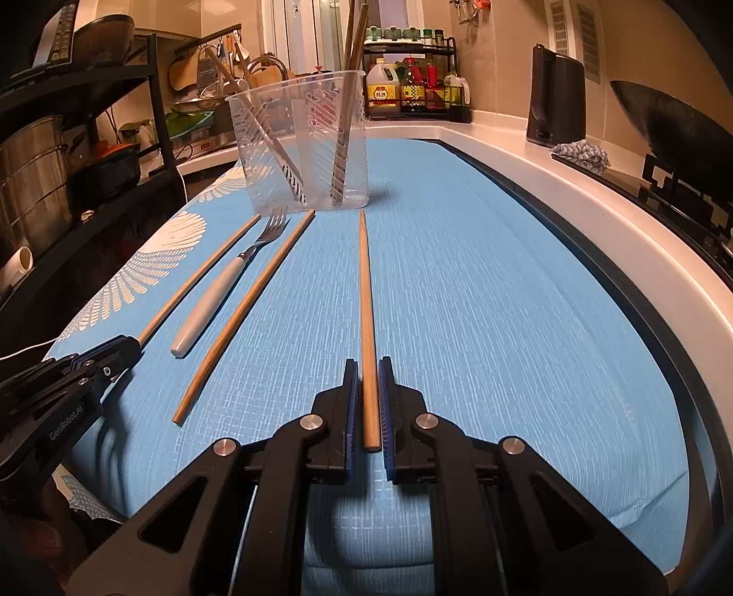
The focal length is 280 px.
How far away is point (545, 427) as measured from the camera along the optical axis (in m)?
0.098

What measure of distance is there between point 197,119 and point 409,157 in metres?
1.037

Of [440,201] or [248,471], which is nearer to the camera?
[248,471]

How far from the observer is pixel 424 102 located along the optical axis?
92.3cm

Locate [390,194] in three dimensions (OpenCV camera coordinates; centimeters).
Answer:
(3.0, -13.3, 33.4)

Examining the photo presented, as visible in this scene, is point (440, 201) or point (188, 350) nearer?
point (188, 350)

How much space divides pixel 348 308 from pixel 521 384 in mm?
109

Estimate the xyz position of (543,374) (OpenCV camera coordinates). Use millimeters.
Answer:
(91, 38, 121)

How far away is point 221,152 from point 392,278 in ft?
2.578

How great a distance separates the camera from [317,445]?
7.2cm

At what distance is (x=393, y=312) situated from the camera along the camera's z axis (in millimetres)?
167

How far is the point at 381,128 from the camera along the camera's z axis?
65.8 cm

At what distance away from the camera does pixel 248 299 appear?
0.179 meters

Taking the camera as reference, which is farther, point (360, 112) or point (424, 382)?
point (360, 112)

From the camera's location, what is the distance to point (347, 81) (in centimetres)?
21.4

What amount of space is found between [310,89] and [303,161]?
8.3cm

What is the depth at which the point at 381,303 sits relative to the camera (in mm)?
174
